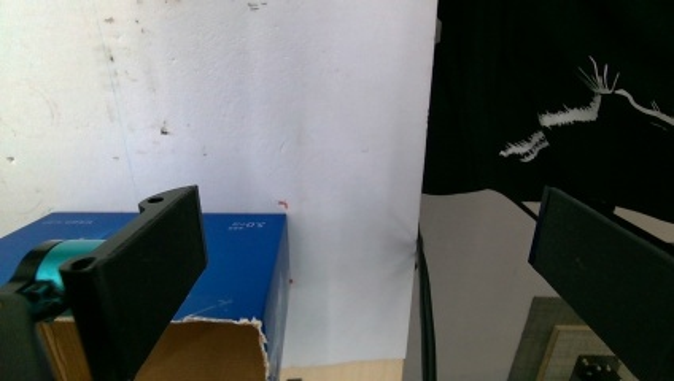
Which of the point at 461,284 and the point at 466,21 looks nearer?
the point at 466,21

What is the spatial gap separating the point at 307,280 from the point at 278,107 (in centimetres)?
19.7

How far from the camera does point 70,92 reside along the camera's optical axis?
12.54 inches

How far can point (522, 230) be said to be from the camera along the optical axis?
1104mm

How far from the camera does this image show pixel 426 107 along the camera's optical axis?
0.338 meters

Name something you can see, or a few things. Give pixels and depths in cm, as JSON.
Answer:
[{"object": "blue box", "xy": [231, 262], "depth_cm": 27.7}]

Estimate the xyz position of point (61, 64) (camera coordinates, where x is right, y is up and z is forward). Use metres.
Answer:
(-0.250, 0.115, 0.310)

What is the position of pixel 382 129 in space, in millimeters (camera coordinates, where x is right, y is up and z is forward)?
(45, 61, 343)

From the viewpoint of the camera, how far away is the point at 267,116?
0.334 m

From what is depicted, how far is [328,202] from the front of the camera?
36.7cm

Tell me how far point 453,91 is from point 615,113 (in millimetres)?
158

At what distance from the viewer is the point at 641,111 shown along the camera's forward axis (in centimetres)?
31.9

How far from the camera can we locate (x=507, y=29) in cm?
36.2

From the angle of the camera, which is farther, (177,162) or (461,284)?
(461,284)

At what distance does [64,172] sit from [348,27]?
1.030 ft

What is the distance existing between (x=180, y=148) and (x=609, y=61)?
413 mm

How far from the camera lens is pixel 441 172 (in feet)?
1.498

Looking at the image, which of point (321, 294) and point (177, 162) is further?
point (321, 294)
